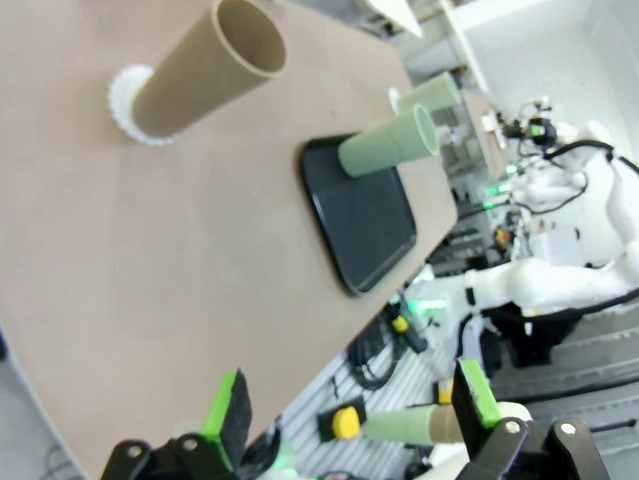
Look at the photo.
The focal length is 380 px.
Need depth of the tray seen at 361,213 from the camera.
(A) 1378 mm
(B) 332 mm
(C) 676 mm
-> (C) 676 mm
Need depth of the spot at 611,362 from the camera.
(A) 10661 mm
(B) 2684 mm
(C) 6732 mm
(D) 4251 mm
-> (B) 2684 mm
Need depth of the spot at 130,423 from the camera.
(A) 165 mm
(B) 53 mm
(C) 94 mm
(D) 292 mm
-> (D) 292 mm
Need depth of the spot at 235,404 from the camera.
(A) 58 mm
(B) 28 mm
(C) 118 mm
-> (C) 118 mm
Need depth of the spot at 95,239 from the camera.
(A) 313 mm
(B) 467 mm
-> (A) 313 mm
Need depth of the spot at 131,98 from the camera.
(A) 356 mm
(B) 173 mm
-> (A) 356 mm
